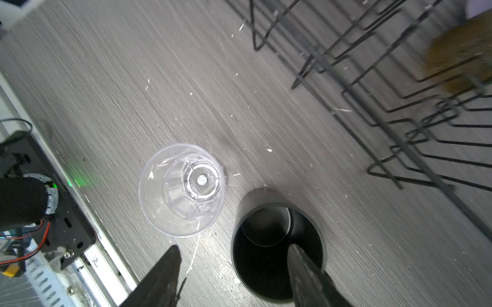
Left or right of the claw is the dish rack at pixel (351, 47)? Should be right.
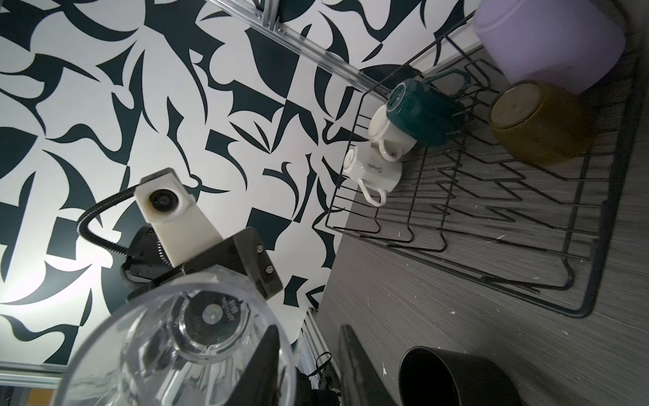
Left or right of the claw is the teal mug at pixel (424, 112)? Should be right.
